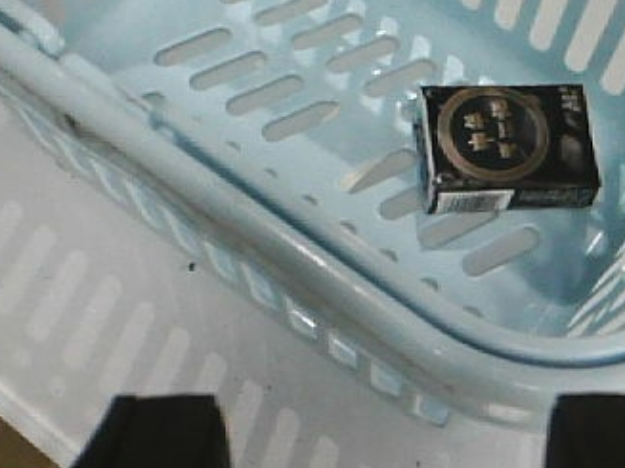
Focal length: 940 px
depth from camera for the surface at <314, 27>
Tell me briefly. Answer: Around 45 centimetres.
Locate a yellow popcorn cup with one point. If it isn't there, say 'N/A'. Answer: N/A
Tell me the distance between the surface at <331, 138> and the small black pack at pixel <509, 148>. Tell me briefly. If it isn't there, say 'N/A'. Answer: Somewhere around 8 centimetres.
